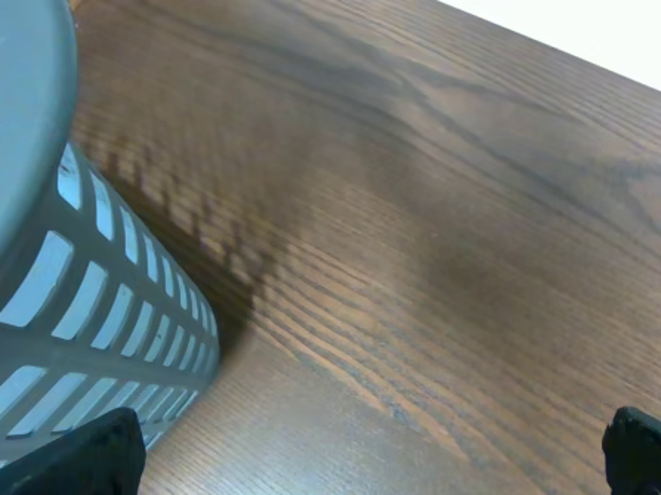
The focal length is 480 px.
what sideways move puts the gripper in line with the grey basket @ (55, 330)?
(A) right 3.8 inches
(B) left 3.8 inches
(B) left 3.8 inches
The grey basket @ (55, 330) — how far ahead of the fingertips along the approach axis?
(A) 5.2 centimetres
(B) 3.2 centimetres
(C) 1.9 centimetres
(A) 5.2 centimetres
